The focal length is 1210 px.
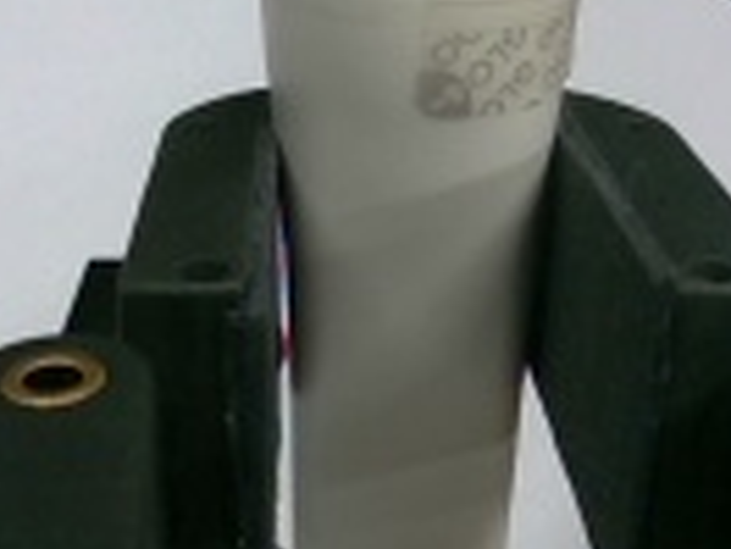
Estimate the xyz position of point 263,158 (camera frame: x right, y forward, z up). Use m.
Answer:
(-0.008, 0.097, 0.009)

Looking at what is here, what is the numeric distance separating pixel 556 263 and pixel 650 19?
35.3cm

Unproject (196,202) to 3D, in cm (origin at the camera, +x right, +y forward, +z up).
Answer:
(-1.3, 8.8, 0.5)

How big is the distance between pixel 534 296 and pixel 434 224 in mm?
14

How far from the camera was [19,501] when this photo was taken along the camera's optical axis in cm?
6.2

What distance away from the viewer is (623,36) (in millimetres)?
419

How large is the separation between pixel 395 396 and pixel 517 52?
3.2 centimetres

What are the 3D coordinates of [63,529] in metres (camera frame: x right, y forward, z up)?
(-0.015, 0.061, -0.013)

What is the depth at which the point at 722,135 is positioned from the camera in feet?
1.281

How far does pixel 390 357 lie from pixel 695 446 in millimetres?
32

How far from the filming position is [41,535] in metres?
0.060

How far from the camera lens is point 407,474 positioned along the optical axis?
10.3 centimetres

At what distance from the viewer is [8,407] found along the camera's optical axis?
70mm

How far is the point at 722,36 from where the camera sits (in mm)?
431

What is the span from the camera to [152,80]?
0.352 m

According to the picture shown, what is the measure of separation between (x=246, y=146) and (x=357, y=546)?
0.036 metres

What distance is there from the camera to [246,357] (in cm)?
7.8
